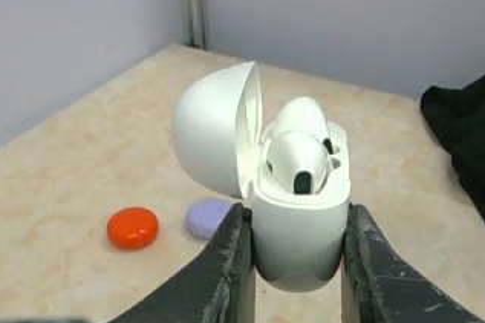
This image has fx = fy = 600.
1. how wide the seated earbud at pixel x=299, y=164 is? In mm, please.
My estimate is 13 millimeters.
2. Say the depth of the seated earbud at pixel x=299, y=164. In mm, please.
119 millimeters.
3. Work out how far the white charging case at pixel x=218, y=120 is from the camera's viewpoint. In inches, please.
Approximately 4.7 inches.
